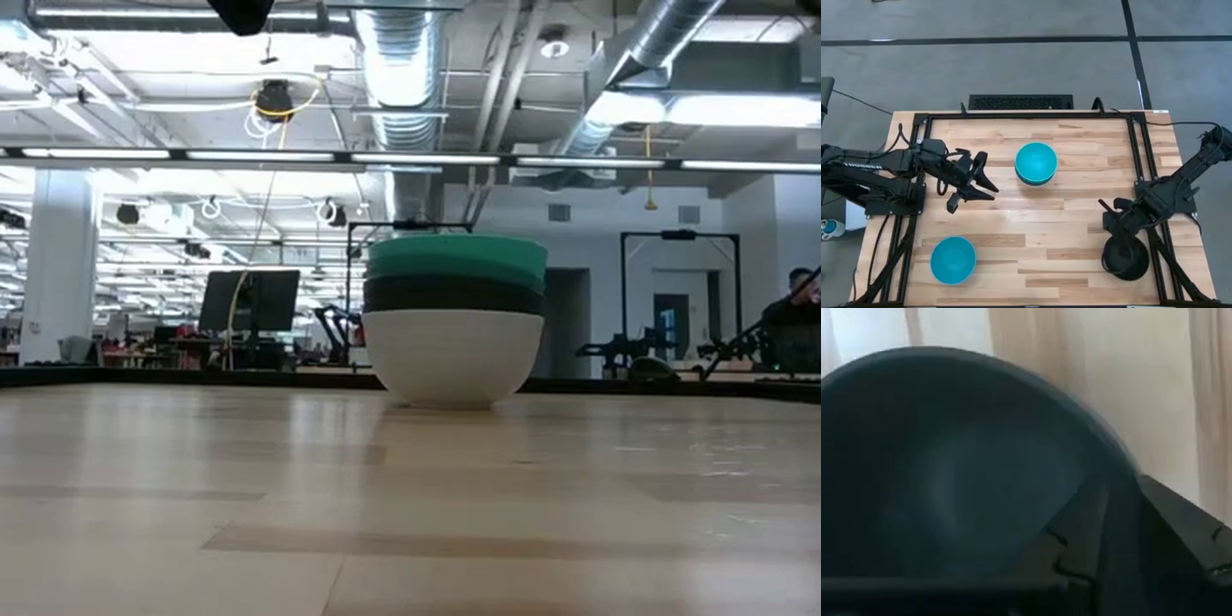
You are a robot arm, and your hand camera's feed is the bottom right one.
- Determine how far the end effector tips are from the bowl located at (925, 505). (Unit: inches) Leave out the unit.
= 4.1
